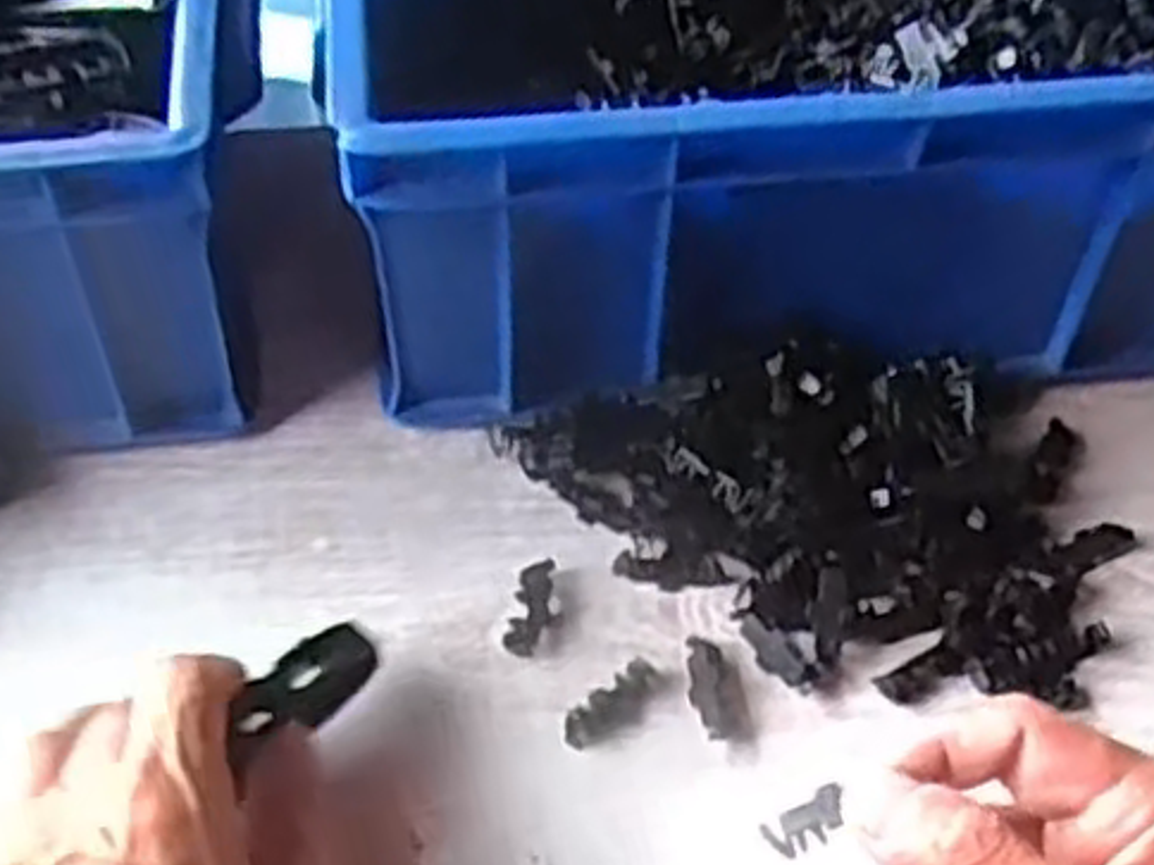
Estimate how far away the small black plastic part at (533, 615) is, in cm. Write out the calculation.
Endpoints: (547, 558), (521, 658)
Actual span ≈ 3.2 cm
Span in pixels = √((547 - 521)² + (658 - 558)²) = 103 px
Focal length ≈ 1510 px
Distance = focal length × actual span / span in pixels = 1510 × 3.2 / 103 = 46.9 cm
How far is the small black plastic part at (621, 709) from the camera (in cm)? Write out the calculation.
Endpoints: (567, 745), (660, 670)
Actual span ≈ 3.6 cm
Span in pixels = √((660 - 567)² + (745 - 670)²) = 119 px
Distance = focal length × actual span / span in pixels = 1510 × 3.6 / 119 = 45.7 cm
